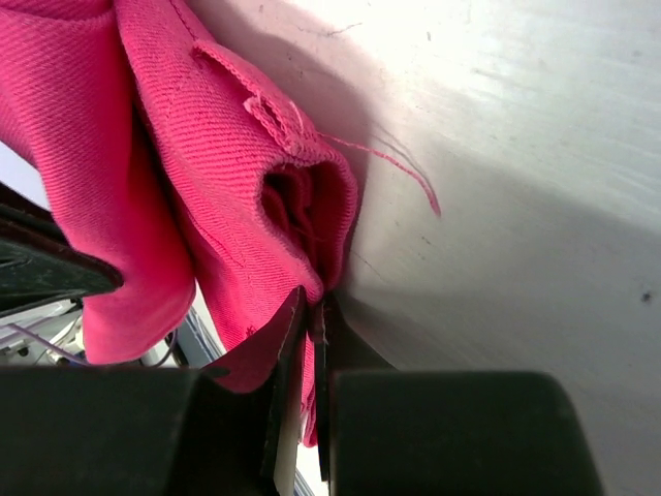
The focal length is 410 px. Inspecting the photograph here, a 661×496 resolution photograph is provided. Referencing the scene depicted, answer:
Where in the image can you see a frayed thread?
(399, 165)

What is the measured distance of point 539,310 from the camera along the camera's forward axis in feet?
0.240

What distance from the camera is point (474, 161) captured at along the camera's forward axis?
0.073 metres

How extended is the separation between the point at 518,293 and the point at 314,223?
0.208 feet

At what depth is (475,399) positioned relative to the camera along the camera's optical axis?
0.106ft

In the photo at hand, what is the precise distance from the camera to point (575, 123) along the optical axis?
5.6cm

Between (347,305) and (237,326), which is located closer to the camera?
(347,305)

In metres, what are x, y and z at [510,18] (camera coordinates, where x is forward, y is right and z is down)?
(0.057, 0.026, -0.034)

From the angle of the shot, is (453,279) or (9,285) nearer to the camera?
(453,279)

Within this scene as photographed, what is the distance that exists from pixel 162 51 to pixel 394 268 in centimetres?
8.9

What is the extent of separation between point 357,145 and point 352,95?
1.2cm

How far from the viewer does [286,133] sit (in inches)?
3.67

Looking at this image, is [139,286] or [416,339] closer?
[416,339]

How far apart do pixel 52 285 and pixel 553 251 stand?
19.4 centimetres

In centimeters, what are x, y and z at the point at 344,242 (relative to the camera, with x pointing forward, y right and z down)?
(12.2, 0.4, -0.4)

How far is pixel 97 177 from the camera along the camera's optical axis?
145 mm

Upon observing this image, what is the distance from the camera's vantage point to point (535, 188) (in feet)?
0.212

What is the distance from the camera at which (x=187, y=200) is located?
0.151 metres
